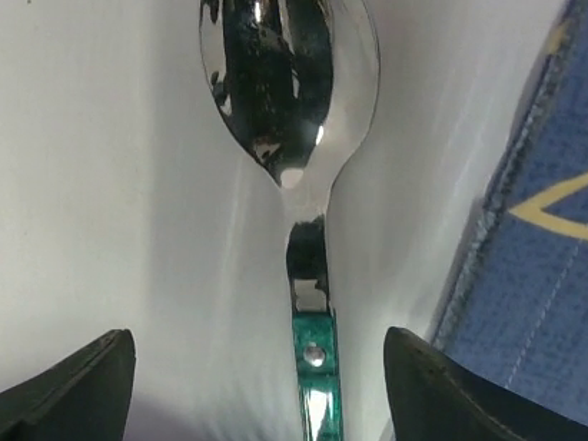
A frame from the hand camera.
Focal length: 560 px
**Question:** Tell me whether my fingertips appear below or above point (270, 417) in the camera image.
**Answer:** The fingertips appear above point (270, 417) in the camera image.

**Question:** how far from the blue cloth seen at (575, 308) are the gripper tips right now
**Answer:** From the fingertips, the distance to the blue cloth seen at (575, 308) comes to 8.3 cm.

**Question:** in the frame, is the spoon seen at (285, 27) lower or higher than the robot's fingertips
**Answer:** The spoon seen at (285, 27) is higher in the frame.

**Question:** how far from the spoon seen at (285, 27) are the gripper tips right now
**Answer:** From the fingertips, the distance to the spoon seen at (285, 27) comes to 7.8 cm.

